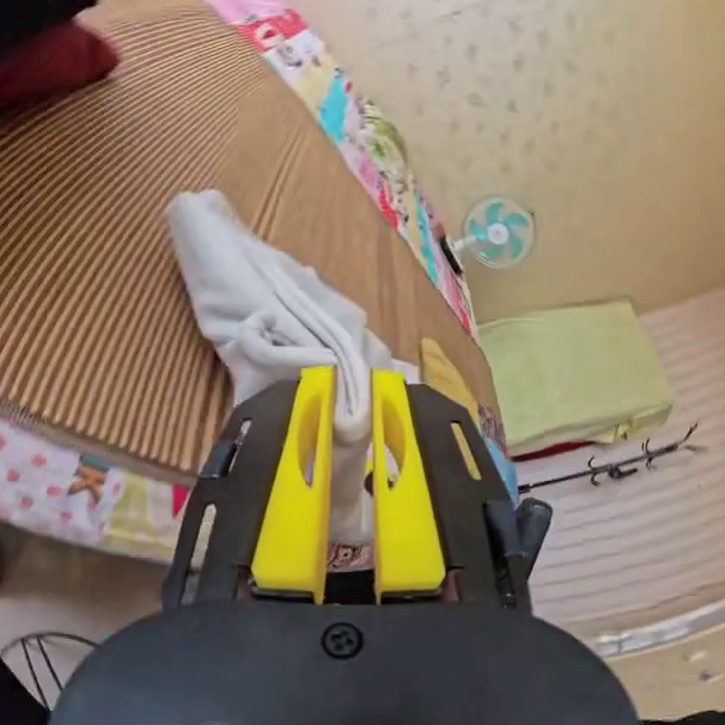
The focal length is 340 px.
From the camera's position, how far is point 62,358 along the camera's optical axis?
19.6 centimetres

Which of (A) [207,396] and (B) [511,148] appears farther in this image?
(B) [511,148]

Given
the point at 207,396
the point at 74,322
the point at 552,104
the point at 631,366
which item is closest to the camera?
the point at 74,322

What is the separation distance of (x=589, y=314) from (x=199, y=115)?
125.62 inches

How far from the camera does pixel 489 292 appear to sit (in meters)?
2.665

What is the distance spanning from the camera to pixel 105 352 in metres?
0.231

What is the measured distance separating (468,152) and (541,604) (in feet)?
11.409

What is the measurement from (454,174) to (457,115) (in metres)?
0.372

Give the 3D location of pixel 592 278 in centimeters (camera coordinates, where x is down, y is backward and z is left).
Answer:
(-73.6, -246.6, -196.7)

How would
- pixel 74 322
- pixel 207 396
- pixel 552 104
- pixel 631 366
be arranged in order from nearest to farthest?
pixel 74 322 → pixel 207 396 → pixel 552 104 → pixel 631 366

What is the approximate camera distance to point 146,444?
240mm

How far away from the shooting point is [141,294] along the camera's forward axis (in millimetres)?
276

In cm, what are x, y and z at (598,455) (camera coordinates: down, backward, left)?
(77.6, -244.0, -204.5)

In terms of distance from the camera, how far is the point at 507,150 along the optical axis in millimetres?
1719

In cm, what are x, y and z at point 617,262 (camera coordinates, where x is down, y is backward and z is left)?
(-85.6, -230.6, -214.0)

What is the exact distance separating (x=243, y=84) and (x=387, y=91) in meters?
1.317

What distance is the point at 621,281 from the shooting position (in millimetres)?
2457

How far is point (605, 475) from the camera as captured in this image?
236.8 cm

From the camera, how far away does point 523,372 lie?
268.0 cm

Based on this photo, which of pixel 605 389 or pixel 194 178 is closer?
pixel 194 178

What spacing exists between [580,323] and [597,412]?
822mm

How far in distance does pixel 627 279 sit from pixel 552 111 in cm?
171.9

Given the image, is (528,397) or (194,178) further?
(528,397)
